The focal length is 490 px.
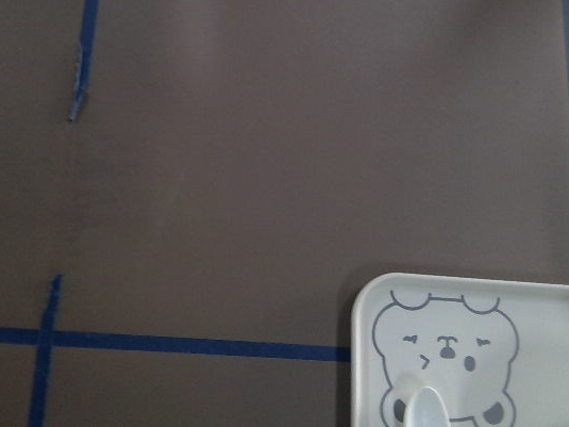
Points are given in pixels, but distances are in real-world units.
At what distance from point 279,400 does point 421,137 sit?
0.223 metres

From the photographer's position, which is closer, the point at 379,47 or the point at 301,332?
the point at 301,332

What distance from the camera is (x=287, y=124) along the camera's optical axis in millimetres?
373

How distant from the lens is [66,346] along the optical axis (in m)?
0.319

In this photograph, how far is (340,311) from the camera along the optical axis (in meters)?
0.355

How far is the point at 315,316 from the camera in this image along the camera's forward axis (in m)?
0.351

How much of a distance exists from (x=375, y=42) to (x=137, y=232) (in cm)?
23.9

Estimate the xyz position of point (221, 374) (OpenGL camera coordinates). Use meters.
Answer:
(-0.042, -0.108, -0.334)

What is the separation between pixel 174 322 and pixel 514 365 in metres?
0.247

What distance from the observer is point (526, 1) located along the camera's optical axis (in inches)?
17.09

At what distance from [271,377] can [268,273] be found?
0.070 meters

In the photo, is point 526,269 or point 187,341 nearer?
point 187,341

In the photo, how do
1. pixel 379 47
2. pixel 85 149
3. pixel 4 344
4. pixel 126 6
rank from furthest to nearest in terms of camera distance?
pixel 379 47 → pixel 126 6 → pixel 85 149 → pixel 4 344

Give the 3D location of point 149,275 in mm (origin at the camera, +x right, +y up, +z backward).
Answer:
(-92, -42, -336)

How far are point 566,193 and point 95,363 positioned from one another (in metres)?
0.379

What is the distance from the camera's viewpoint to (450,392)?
1.171ft

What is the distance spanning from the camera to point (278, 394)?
1.107 ft

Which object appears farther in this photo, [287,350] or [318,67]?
[318,67]

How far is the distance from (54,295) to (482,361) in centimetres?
30.2

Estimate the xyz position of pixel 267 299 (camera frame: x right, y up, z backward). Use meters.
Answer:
(-0.012, -0.060, -0.348)

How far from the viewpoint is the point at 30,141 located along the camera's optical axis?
1.105ft

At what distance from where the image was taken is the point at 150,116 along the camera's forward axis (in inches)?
13.99

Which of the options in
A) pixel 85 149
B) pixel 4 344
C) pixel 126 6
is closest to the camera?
pixel 4 344
